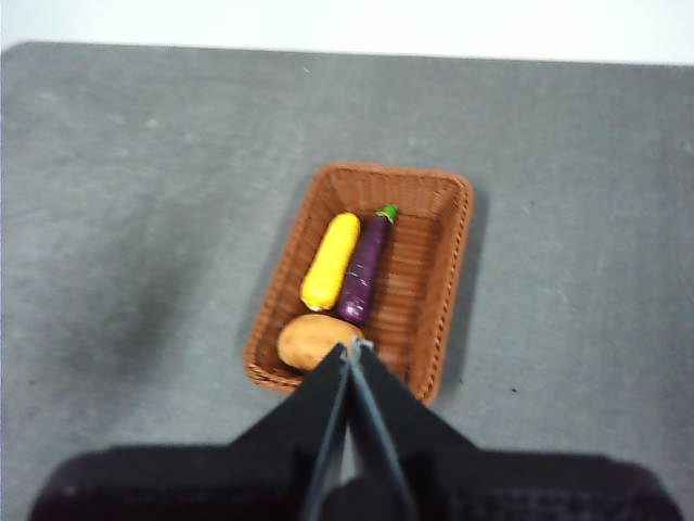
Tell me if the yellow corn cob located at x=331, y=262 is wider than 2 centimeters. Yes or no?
yes
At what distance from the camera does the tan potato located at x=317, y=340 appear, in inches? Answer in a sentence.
Measured from the camera, the tan potato located at x=317, y=340 is 18.8 inches away.
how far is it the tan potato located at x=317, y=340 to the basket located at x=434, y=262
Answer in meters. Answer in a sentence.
The actual distance between the tan potato located at x=317, y=340 and the basket located at x=434, y=262 is close to 0.175 meters.
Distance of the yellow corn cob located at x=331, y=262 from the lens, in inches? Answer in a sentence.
The range from the camera to the yellow corn cob located at x=331, y=262 is 21.1 inches.
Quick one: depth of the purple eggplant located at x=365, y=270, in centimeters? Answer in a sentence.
The purple eggplant located at x=365, y=270 appears at a camera distance of 52.8 centimeters.
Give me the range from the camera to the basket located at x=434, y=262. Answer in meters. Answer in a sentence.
The camera sees the basket located at x=434, y=262 at a depth of 0.568 meters.
